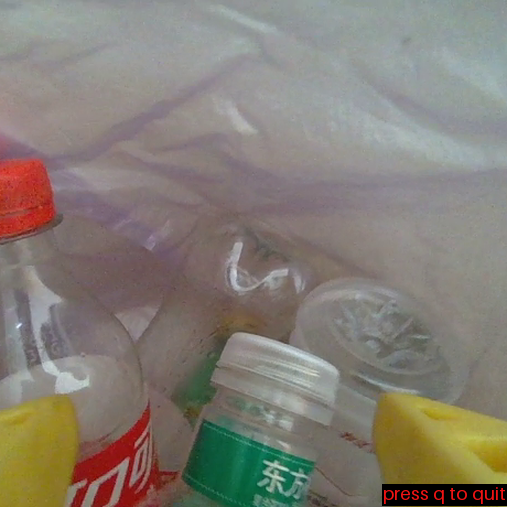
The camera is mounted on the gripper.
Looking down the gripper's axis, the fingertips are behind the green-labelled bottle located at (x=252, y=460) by 16 millimeters.
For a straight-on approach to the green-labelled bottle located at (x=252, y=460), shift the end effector 8 millimeters right and 34 millimeters down.
